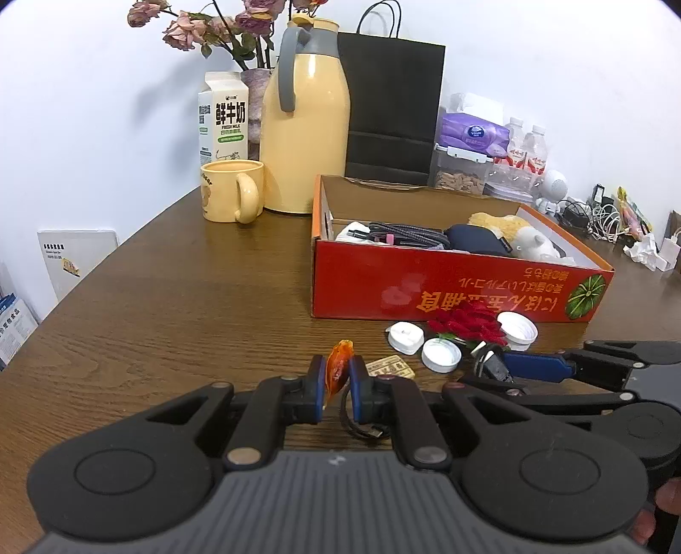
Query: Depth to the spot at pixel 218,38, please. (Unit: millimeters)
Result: Roughly 404mm
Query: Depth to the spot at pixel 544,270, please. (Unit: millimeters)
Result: Roughly 242mm
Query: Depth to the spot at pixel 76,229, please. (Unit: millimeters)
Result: Roughly 747mm
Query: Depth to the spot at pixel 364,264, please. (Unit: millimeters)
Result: Roughly 233mm
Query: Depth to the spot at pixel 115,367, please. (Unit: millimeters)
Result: Roughly 189mm
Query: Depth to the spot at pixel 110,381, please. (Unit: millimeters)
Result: Roughly 177mm
